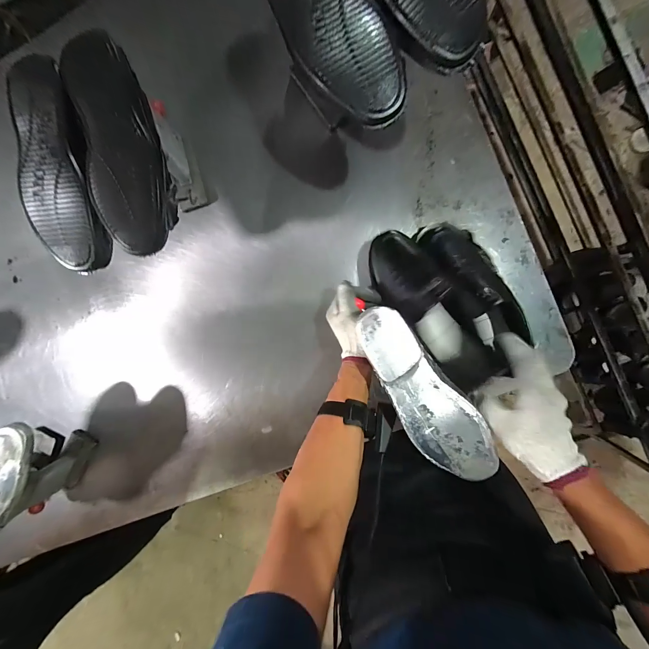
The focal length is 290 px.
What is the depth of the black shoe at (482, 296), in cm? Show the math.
Edge pixels: (419, 230), (506, 360)
True size parallel to the image plane ≈ 25.1 cm
Apparent size = √((506 - 419)² + (360 - 230)²) = 156 px
Depth = focal length × true size / apparent size = 290 × 25.1 / 156 = 46.7 cm
